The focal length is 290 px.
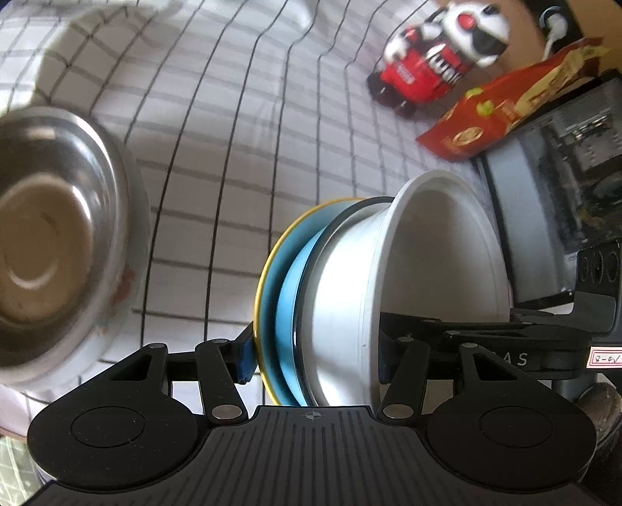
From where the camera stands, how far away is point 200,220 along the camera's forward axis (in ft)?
0.715

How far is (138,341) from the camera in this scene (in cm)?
17.2

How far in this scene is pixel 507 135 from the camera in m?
0.448

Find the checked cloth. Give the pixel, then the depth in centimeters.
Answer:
(241,129), 25.7 centimeters

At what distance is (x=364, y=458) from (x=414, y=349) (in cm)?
5.4

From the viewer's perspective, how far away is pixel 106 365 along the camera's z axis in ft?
0.503

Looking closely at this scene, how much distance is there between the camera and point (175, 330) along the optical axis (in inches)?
7.42

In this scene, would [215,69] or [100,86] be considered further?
[215,69]

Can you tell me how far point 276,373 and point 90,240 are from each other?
0.162 m

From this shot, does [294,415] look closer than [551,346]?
Yes

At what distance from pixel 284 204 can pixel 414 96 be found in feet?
0.886

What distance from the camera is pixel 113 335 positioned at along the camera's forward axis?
0.432ft

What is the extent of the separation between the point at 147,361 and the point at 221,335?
13.2cm

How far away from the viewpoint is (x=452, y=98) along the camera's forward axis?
15.89 inches

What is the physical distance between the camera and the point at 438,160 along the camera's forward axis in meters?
0.443

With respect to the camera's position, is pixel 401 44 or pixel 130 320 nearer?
pixel 130 320

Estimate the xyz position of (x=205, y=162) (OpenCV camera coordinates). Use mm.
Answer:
(-95, -81, 230)

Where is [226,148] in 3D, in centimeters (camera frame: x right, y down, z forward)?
(-8.0, -9.8, 24.4)

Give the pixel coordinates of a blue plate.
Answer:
[272,296]
